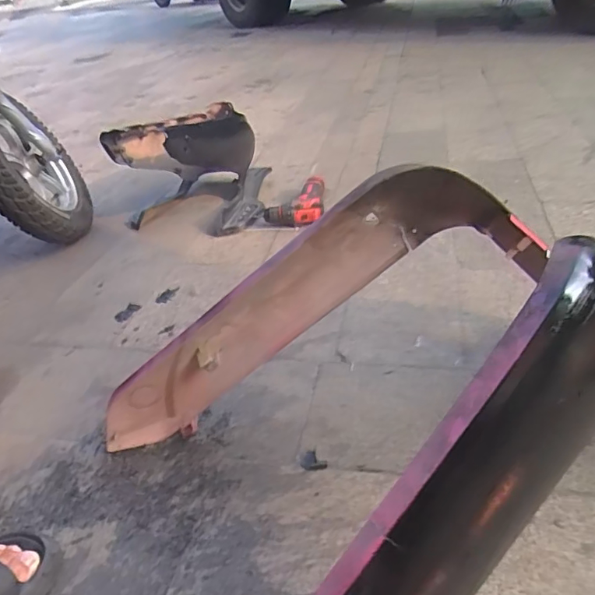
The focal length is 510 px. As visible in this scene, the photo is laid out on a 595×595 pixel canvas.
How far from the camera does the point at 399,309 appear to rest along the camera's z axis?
2.907 ft

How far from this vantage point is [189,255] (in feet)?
3.676

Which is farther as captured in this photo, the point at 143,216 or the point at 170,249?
the point at 143,216

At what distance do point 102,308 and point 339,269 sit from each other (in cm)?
57.6

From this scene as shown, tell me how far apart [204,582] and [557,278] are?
0.455 metres

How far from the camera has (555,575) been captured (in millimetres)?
500

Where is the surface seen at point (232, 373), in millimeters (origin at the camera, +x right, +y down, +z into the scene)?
(-87, 101, 682)

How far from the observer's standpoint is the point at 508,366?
1.115 feet

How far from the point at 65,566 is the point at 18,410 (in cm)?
30.2

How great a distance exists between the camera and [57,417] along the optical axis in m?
0.761

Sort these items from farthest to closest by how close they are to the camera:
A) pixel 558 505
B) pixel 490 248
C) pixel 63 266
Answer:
pixel 63 266 > pixel 490 248 > pixel 558 505

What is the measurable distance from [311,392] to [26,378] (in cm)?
47.5

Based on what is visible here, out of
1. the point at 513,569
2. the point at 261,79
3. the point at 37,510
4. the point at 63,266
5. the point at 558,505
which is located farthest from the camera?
the point at 261,79

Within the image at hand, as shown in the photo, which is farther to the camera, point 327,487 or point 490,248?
point 490,248

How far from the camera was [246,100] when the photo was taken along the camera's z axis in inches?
85.48

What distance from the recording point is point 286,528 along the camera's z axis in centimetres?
57.4

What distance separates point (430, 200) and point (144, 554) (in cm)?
51.1

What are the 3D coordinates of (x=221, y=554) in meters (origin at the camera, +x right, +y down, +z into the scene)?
(-0.083, 0.280, 0.555)

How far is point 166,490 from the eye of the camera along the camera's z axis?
0.633 meters

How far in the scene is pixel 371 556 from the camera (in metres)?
0.329

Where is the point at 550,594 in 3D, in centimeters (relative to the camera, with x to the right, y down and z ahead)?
(24.0, 28.2, 48.6)

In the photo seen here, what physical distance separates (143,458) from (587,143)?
1368 millimetres

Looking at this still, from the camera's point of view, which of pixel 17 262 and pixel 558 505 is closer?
pixel 558 505
